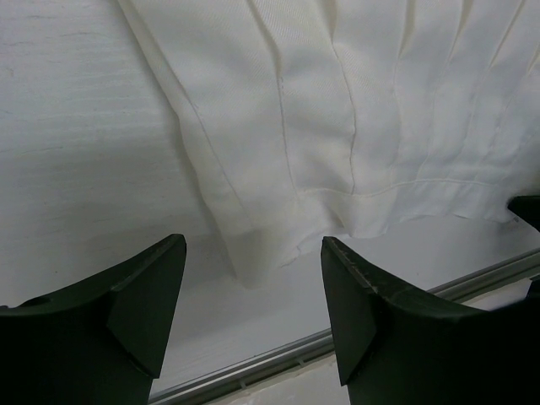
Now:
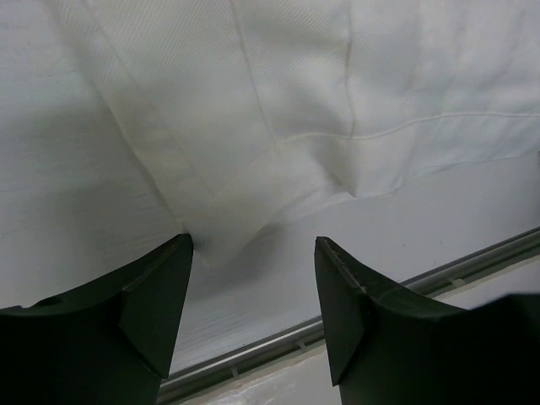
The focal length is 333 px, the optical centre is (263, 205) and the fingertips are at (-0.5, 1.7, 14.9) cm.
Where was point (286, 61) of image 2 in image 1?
[310, 142]
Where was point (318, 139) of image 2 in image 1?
[328, 194]
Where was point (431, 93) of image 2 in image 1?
[408, 166]
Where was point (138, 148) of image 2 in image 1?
[206, 192]
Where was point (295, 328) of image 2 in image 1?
[296, 346]
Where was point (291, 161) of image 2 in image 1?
[308, 207]
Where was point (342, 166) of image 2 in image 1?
[344, 214]
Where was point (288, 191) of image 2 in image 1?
[305, 229]
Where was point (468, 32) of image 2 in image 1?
[434, 127]
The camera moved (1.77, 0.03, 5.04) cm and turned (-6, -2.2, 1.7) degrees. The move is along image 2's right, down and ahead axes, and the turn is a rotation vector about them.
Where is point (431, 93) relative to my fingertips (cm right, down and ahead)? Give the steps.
Match in image 1: (408, 166)
Lens distortion: too large to triangulate
Depth ~ 17.4 cm
Right of the camera ~ 8.9 cm
Down from the camera ~ -6.0 cm
Offset = (right, down, depth) - fingertips = (8.9, -6.0, 17.4) - (-0.5, 1.7, 14.9) = (9.4, -7.7, 2.5) cm
Would the fingertips close on that exact spot? no
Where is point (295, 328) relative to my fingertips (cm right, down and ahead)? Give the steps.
Match in image 1: (296, 346)
Lens distortion: small
Corrected for the turn = (296, 346) rotated by (6, 2.2, -1.7) degrees = (311, 306)
Shift in y = 306 - 328 = -22 px
Pixels from centre = 306 - 205 = 101 px
Depth = (focal length * move down - pixels from centre * move ahead) / shift = (333 * 0.03 - 101 * 5.04) / (-22) = (9.99 - 509.04) / (-22) = -499.05 / (-22) = 22.7 cm
Right of the camera = (x - centre x) * depth / focal length = (295 - 263) * 22.7 / 333 = 2.2 cm
Down from the camera = (y - centre y) * depth / focal length = (328 - 205) * 22.7 / 333 = 8.4 cm
Offset = (right, down, depth) - fingertips = (2.2, 8.4, 22.7) - (-0.5, 1.7, 14.9) = (2.7, 6.7, 7.8) cm
Would the fingertips close on that exact spot? no
